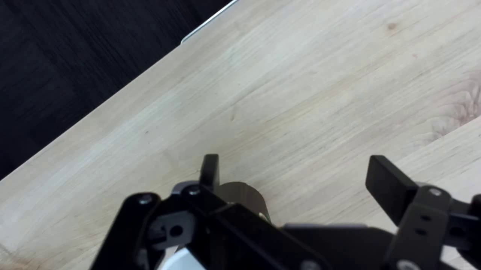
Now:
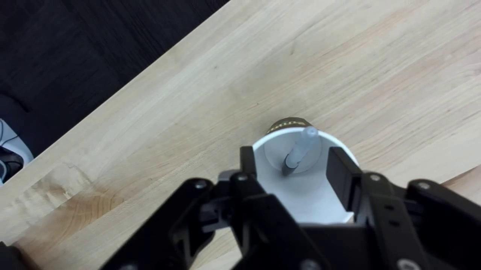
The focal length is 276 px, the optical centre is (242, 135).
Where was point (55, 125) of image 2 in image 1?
[3, 137]
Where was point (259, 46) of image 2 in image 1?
[195, 110]
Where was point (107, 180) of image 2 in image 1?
[29, 251]
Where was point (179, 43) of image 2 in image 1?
[103, 104]
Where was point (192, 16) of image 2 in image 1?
[153, 22]
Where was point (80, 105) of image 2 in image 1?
[31, 116]
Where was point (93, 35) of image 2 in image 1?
[42, 40]
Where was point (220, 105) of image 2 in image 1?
[155, 172]
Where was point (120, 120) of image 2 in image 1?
[39, 187]
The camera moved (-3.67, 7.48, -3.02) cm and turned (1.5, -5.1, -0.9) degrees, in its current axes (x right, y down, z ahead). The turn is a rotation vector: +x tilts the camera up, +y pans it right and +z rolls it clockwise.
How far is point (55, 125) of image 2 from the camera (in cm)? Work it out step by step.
In image 1: (3, 137)
Lens distortion: small
Without the rotation = (3, 137) rotated by (-1.5, 5.1, 0.9) degrees = (43, 141)
Disparity in y = 141 − 125 = 16 px
Pixels from centre = 141 − 135 = 6 px
Depth = (focal length × move down − pixels from centre × move ahead) ÷ disparity = (276 × 7.48 − 6 × (-3.02)) ÷ 16 = (2064.48 − (-18.12)) ÷ 16 = 2082.6 ÷ 16 = 130.2 cm
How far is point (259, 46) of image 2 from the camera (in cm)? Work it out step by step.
In image 1: (195, 110)
Lens distortion: small
Without the rotation = (195, 110) rotated by (-1.5, 5.1, 0.9) degrees = (220, 117)
Disparity in y = 117 − 46 = 71 px
Pixels from centre = 117 − 135 = -18 px
Depth = (focal length × move down − pixels from centre × move ahead) ÷ disparity = (276 × 7.48 − (-18) × (-3.02)) ÷ 71 = (2064.48 − 54.36) ÷ 71 = 2010.12 ÷ 71 = 28.3 cm
